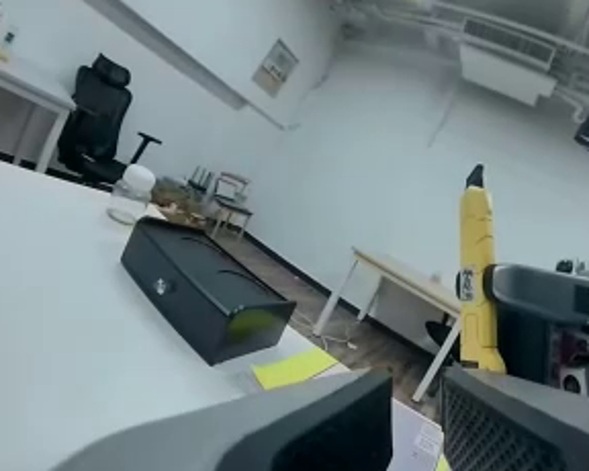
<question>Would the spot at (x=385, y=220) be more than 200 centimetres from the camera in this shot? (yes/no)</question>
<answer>Yes.</answer>
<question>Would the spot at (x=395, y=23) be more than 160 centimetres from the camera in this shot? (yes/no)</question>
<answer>Yes.</answer>
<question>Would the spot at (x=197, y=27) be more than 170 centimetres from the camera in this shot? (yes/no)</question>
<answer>Yes.</answer>
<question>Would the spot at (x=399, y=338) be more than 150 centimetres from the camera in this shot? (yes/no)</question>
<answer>Yes.</answer>
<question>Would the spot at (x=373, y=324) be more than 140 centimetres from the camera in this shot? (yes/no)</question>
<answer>Yes.</answer>
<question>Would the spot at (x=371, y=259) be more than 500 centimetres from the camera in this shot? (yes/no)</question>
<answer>No.</answer>
